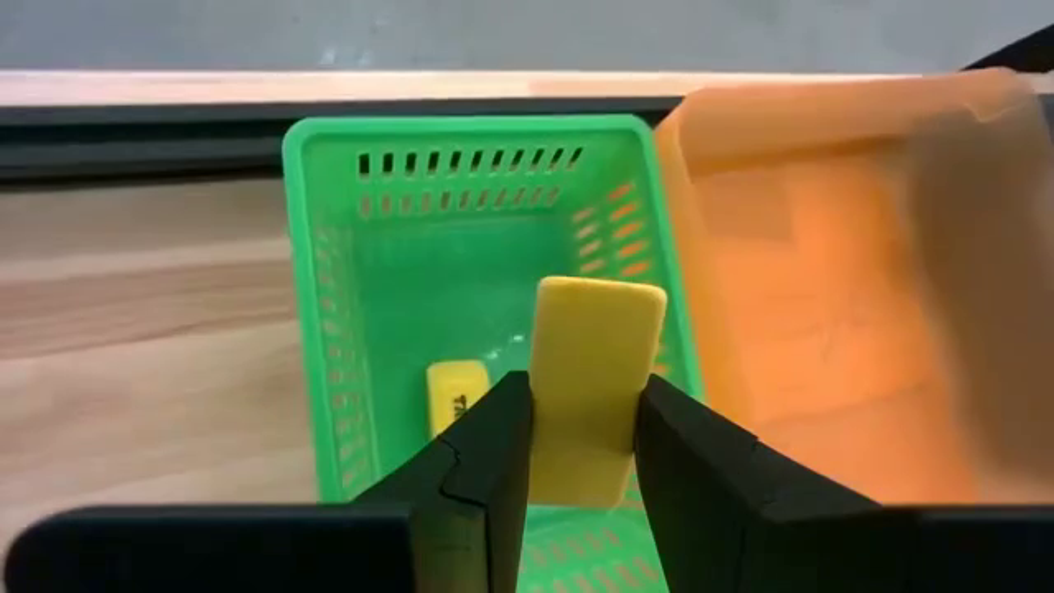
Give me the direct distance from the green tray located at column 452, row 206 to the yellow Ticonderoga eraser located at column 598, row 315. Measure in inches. 4.8
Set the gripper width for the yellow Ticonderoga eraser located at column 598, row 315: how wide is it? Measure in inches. 0.8
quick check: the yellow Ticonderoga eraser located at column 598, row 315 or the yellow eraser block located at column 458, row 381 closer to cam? yellow Ticonderoga eraser
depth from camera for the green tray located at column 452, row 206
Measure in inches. 7.8
